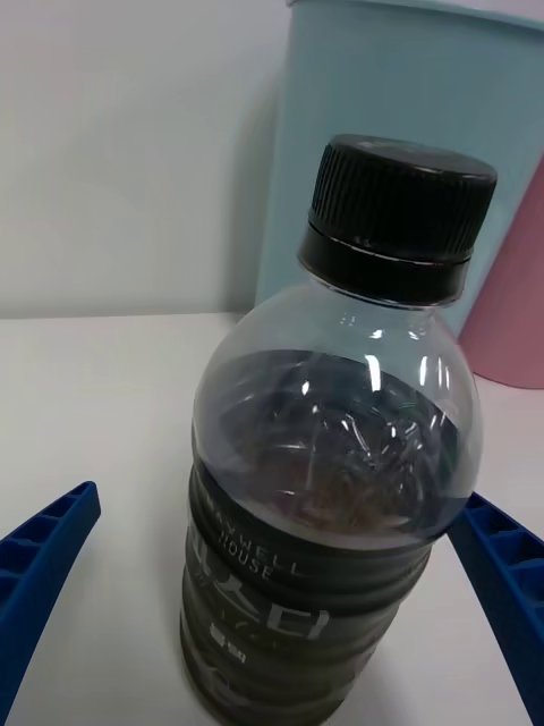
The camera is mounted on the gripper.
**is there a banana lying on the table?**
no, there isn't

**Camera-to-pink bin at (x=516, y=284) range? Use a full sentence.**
The estimated depth of the pink bin at (x=516, y=284) from the camera is 13 inches.

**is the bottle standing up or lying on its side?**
the bottle is standing upright.

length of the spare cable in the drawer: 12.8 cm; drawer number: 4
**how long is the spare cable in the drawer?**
the spare cable is 12.8 cm long.

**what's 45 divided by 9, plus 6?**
it's 11

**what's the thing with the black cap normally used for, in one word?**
drinking

